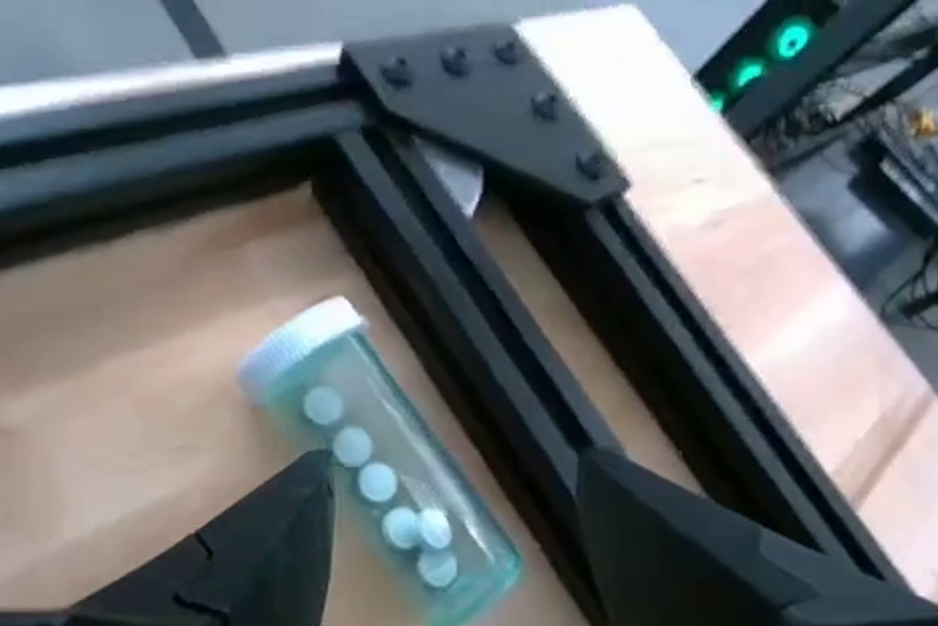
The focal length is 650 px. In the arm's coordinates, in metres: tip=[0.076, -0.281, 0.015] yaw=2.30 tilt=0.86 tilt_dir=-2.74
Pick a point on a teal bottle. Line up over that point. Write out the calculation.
Teal bottle: at (383, 467)
Going straight down, the gripper lands at: (422, 500)
Gap right in the picture: about -0.007 m
Gap up in the picture: about 0.007 m
Picture right, in the arm's axes = (cos(yaw), sin(yaw)) = (cos(2.30), sin(2.30)) = (-0.666, 0.746)
Picture up, in the arm's axes = (-sin(yaw), cos(yaw)) = (-0.746, -0.666)
Move = gap right * picture right + gap up * picture up = -0.007 * (-0.666, 0.746) + 0.007 * (-0.746, -0.666) = (-0.001, -0.010) m
Goal = tip + move = (0.076, -0.281) + (-0.001, -0.010) = (0.075, -0.291) m
Length of the move = sqrt((-0.001)^2 + (-0.010)^2) = 0.010 m
Lined up to begin with (within 0.02 m)? 0.010 < 0.02, so yes
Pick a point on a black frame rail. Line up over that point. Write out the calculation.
Black frame rail: at (476, 345)
Going straight down, the gripper lands at: (422, 500)
Gap right in the picture: about 0.011 m
Gap up in the picture: about 0.033 m
Picture right, in the arm's axes = (cos(yaw), sin(yaw)) = (cos(2.30), sin(2.30)) = (-0.666, 0.746)
Picture up, in the arm's axes = (-sin(yaw), cos(yaw)) = (-0.746, -0.666)
Move = gap right * picture right + gap up * picture up = 0.011 * (-0.666, 0.746) + 0.033 * (-0.746, -0.666) = (-0.032, -0.014) m
Goal = tip + move = (0.076, -0.281) + (-0.032, -0.014) = (0.044, -0.295) m
Length of the move = sqrt((-0.032)^2 + (-0.014)^2) = 0.035 m
Lined up to begin with (within 0.02 m)? 0.035 >= 0.02, so no
